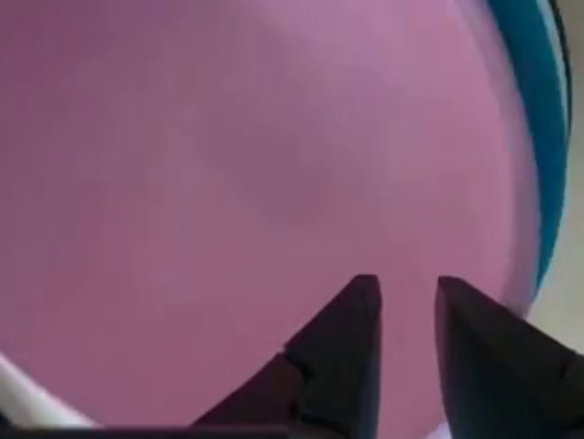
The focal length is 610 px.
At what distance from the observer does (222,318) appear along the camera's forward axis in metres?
0.16

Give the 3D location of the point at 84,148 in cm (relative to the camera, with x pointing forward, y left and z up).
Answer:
(16.6, 5.4, 1.9)

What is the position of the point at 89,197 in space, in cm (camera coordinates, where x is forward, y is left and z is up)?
(16.8, 5.3, 0.6)

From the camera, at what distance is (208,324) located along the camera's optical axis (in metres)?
0.16

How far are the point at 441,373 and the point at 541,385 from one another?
3.3cm

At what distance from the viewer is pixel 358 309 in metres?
0.09

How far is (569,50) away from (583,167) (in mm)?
43

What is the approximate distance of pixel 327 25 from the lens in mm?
139

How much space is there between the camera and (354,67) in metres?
0.14

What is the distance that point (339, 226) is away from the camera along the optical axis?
5.99 inches

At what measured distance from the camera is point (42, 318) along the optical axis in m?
0.16

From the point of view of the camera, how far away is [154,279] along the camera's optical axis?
0.17 meters

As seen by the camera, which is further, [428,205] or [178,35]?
[178,35]

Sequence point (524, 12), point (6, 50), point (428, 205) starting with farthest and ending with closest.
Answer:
point (6, 50)
point (428, 205)
point (524, 12)

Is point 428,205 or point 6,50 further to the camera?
point 6,50

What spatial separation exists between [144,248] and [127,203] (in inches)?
0.51

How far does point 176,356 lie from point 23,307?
1.61 inches

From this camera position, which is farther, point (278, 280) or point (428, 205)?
point (278, 280)

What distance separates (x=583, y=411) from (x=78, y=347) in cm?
13.4

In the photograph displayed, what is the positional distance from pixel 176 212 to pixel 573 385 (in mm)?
123

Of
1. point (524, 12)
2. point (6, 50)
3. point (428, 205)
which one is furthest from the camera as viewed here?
point (6, 50)

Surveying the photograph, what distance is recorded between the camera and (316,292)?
0.15m

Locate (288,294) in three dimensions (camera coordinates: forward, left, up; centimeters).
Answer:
(15.8, 0.1, -1.9)
